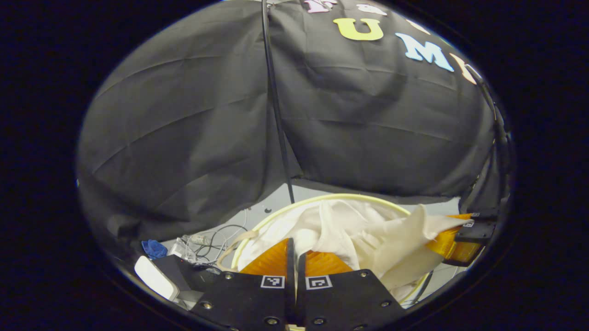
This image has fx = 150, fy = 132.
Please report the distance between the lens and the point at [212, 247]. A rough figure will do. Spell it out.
twenty-four inches

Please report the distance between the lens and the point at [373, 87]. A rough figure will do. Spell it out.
nineteen inches

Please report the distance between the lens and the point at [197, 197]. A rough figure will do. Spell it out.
twenty-six inches

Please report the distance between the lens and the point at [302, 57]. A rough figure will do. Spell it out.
twenty-two inches

